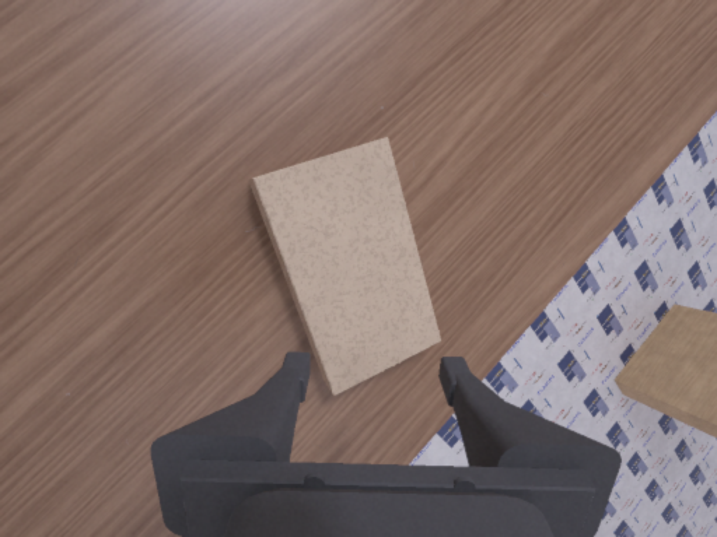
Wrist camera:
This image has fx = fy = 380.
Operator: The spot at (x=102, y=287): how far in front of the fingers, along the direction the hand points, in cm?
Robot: Around 7 cm to go.
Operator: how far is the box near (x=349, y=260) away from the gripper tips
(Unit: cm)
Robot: Approximately 10 cm.
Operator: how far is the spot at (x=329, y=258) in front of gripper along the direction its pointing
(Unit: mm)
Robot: Roughly 94 mm.
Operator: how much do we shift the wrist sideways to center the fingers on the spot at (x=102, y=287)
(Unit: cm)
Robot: Close to 15 cm to the left.
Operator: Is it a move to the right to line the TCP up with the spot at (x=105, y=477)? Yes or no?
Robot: No.
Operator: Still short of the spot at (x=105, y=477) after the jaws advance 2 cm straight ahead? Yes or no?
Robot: Yes.
